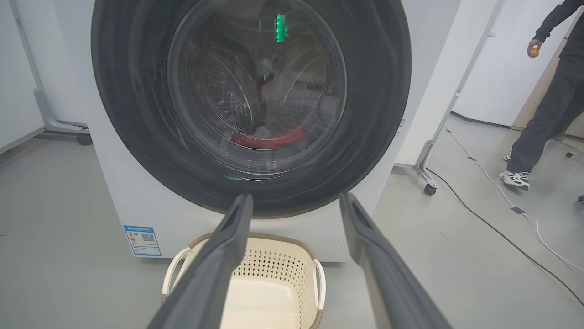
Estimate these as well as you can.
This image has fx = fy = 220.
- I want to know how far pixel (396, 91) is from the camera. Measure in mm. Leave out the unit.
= 335
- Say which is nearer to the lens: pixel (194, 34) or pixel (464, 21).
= pixel (194, 34)
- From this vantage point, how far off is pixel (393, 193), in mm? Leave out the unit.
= 1030
